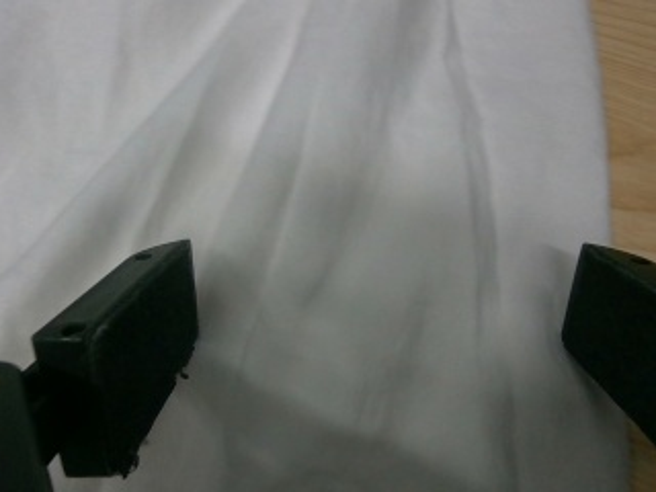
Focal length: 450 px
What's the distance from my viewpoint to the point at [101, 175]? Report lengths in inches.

Roughly 5.0 inches from the viewpoint.

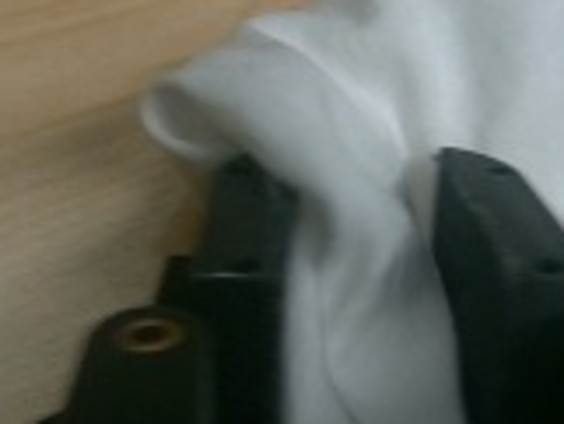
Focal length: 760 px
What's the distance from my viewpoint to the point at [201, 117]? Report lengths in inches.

Roughly 4.0 inches from the viewpoint.

